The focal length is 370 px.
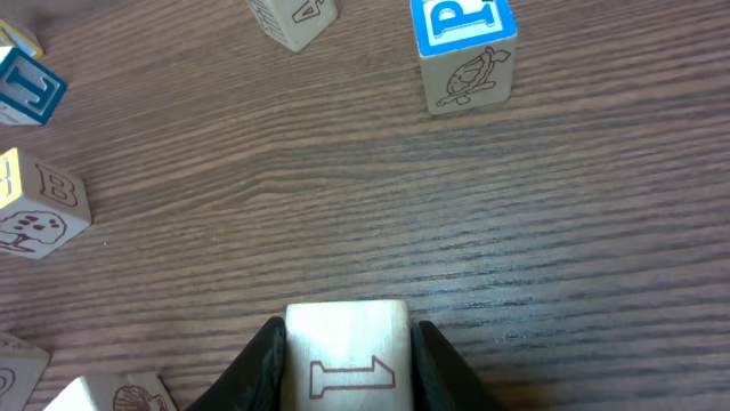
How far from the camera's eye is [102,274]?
150 millimetres

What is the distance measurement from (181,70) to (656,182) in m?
0.211

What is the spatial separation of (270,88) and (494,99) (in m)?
0.098

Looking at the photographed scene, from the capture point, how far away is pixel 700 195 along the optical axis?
10.5 cm

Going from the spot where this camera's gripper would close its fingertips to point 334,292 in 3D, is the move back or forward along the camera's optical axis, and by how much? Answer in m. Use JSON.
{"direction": "forward", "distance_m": 0.027}

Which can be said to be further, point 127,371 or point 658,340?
point 127,371

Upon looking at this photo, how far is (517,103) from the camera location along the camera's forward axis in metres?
0.133

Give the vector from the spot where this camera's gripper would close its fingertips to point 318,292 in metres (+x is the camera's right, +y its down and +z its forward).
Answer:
(-0.014, -0.005, 0.028)

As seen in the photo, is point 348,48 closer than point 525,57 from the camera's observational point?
No

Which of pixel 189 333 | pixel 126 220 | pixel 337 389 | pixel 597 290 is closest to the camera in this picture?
pixel 337 389

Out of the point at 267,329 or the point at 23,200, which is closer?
the point at 267,329

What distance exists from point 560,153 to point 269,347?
0.348 feet

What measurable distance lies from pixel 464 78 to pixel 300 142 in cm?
6.8

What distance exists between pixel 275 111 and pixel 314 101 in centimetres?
1.8

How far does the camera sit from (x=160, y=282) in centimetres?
14.1

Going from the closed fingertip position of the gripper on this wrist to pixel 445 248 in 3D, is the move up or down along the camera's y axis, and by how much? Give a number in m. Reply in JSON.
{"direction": "up", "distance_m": 0.021}

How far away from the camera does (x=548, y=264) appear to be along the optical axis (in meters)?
0.108

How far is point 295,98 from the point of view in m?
0.163

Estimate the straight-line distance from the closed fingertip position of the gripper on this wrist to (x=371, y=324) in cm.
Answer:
1.5

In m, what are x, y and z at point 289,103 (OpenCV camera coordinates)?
(-0.032, -0.044, 0.162)

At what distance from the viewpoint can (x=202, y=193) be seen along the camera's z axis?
154mm

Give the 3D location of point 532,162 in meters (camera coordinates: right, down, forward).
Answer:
(0.056, -0.013, 0.122)

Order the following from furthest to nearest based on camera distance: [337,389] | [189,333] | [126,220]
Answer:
1. [126,220]
2. [189,333]
3. [337,389]

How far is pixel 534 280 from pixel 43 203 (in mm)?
182

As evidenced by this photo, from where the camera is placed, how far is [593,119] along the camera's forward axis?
123mm

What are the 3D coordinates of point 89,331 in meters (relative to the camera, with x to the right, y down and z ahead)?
(-0.105, 0.049, 0.141)

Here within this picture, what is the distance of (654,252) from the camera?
10.2cm
